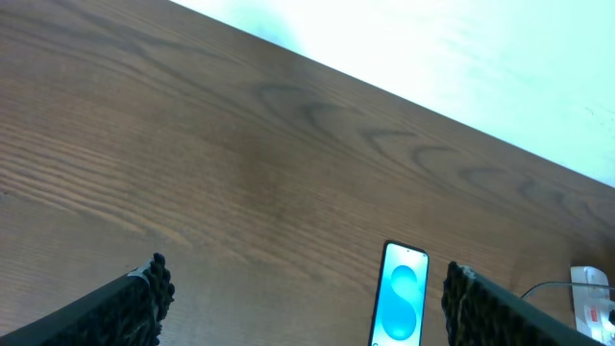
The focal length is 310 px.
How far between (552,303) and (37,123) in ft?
2.722

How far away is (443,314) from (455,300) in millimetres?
439

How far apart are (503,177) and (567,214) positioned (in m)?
0.163

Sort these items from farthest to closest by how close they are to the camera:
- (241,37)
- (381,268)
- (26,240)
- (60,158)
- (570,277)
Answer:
(570,277) > (241,37) > (381,268) > (60,158) > (26,240)

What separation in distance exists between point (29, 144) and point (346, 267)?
437 millimetres

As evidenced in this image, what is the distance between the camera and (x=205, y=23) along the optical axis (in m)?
0.505

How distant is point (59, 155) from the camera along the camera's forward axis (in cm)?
38.4

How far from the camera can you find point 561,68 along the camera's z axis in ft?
1.463

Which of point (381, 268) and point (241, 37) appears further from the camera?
point (241, 37)

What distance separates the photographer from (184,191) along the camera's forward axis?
1.361ft

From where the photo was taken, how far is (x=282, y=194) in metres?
0.454

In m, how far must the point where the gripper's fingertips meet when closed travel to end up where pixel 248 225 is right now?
0.343

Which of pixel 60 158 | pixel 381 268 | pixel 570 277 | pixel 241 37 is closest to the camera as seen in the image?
pixel 60 158

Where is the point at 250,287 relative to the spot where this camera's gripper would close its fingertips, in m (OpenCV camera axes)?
(-0.076, 0.114, 0.307)

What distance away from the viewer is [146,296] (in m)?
0.090

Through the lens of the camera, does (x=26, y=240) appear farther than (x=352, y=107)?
No

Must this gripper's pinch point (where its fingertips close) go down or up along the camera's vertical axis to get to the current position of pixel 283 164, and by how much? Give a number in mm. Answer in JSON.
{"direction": "up", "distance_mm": 46}

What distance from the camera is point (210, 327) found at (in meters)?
0.375

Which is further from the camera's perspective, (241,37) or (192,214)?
(241,37)

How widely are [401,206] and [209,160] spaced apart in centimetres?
30.6

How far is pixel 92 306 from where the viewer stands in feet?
0.226

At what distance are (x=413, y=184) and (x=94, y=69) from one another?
51.2 cm

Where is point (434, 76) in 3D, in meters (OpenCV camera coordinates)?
(0.207, -0.161, 0.516)

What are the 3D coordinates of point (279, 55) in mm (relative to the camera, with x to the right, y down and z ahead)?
(-52, -200, 529)

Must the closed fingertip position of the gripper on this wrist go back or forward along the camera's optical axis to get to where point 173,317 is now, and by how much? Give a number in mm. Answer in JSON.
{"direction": "forward", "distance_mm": 271}

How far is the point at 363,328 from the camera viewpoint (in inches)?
16.88

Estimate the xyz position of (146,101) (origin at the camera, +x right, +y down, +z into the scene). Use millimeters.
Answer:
(-230, -101, 437)
